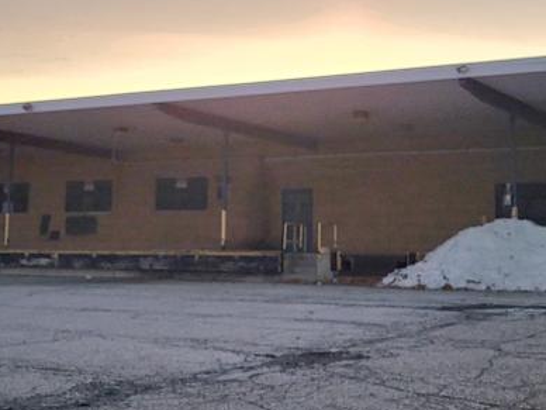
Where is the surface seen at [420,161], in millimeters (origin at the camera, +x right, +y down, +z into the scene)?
(5184, -1567, 30287)

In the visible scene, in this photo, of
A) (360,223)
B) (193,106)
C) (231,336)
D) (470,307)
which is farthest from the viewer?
(360,223)

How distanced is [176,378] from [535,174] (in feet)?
76.0

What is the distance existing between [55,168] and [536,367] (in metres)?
30.6

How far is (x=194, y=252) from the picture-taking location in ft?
96.1

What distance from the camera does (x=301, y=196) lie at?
3261 cm

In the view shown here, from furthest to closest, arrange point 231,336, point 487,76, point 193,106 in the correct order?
point 193,106, point 487,76, point 231,336

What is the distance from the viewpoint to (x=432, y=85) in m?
21.7

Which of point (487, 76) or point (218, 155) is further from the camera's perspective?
point (218, 155)

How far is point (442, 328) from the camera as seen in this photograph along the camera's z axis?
11.9 m

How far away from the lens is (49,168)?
36411mm

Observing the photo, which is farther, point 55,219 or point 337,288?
point 55,219

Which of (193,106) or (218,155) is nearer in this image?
(193,106)

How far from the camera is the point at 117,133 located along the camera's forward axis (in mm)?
30475

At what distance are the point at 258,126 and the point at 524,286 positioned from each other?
1134 cm

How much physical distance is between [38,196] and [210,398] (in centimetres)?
3145

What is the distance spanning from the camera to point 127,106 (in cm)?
2494

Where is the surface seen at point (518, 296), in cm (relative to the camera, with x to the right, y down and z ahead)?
(536, 198, 1901)

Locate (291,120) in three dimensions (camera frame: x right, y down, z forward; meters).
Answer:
(0.61, -2.76, 27.60)

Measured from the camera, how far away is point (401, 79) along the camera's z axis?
21.1 m

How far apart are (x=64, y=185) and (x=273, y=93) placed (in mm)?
16102

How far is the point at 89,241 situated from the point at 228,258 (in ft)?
30.0

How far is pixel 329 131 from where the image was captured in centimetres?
2976
